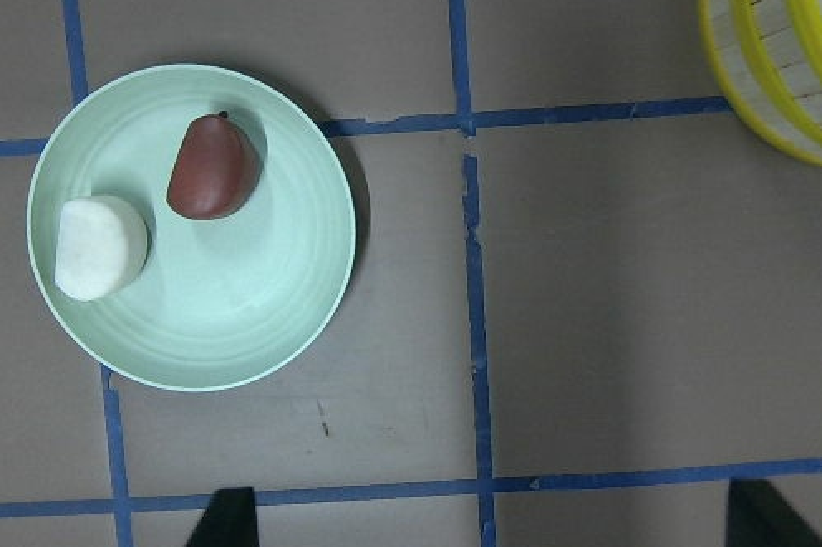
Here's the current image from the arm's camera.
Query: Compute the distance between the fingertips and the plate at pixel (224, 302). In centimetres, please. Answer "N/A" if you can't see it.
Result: 36.1 centimeters
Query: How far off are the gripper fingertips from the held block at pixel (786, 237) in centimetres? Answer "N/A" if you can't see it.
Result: N/A
